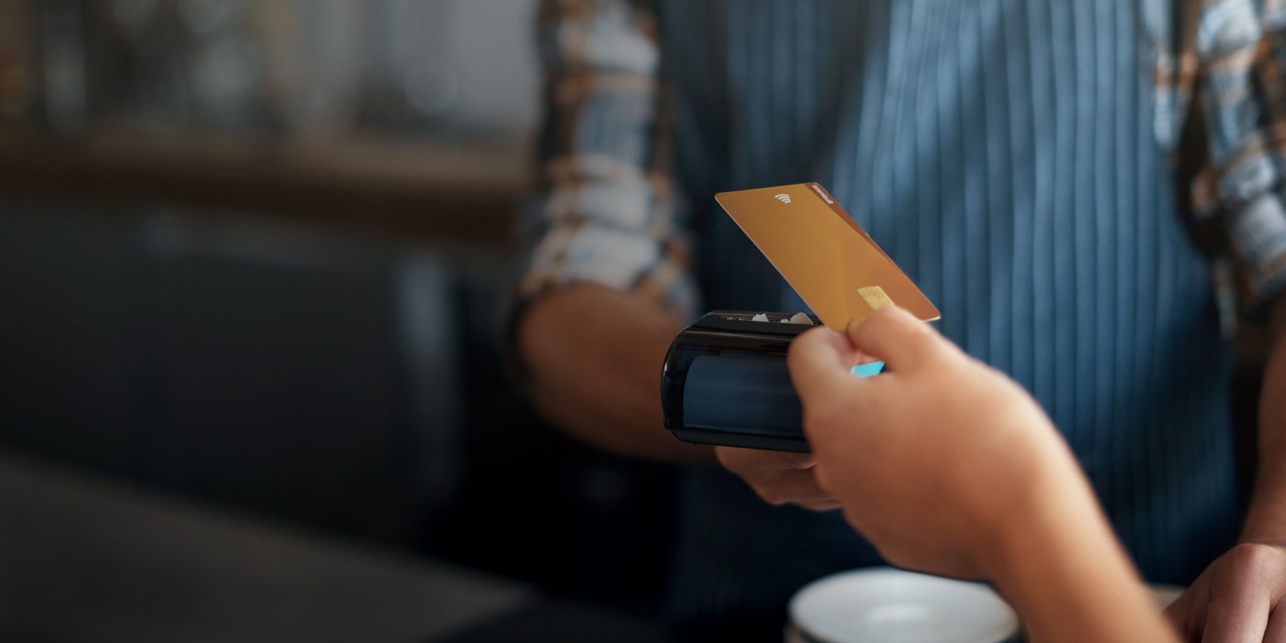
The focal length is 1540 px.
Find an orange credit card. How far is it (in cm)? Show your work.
Location: (823, 252)
Endpoints: (720, 193), (931, 319)
Size in pixels = √((931 − 720)² + (319 − 193)²) = 246 px
Actual size ≈ 9.6 cm
Depth = focal length × actual size / size in pixels = 1540 × 9.6 / 246 = 60.1 cm
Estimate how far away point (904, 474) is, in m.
0.557
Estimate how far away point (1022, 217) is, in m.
0.896
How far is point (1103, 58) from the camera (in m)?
0.880
